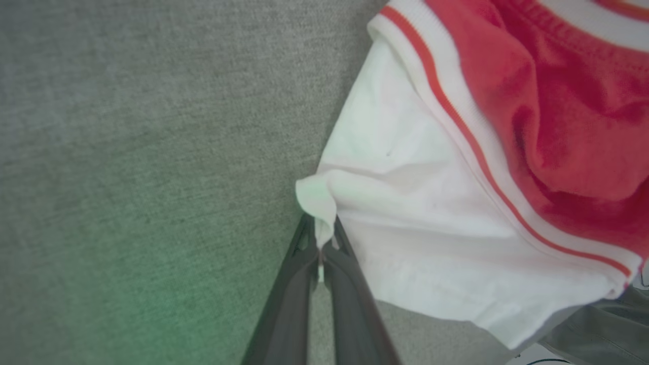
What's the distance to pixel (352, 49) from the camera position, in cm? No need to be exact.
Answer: Depth: 9 cm.
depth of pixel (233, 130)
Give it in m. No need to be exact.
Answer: Roughly 0.08 m from the viewpoint.
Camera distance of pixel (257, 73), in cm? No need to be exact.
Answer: Somewhere near 8 cm.
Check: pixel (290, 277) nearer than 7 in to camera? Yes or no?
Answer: yes
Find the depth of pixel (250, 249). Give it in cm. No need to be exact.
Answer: I'd say 9 cm.
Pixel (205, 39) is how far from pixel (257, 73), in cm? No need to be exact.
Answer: Best guess: 2 cm.
